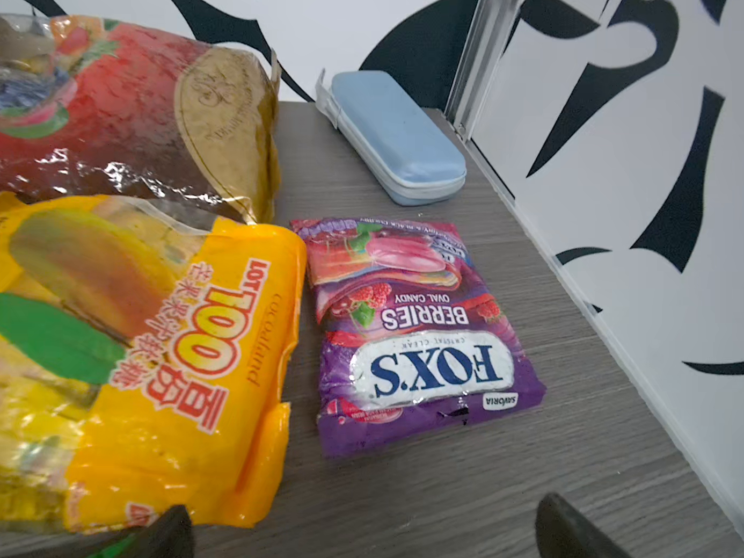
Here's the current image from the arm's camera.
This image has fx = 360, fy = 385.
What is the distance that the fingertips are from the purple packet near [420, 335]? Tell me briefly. Approximately 11.1 centimeters.
